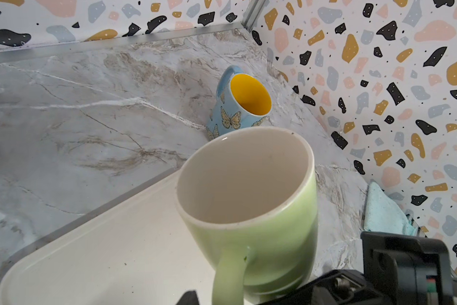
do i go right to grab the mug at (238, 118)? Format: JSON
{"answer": false}
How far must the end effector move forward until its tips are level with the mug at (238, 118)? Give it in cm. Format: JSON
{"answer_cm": 32.9}
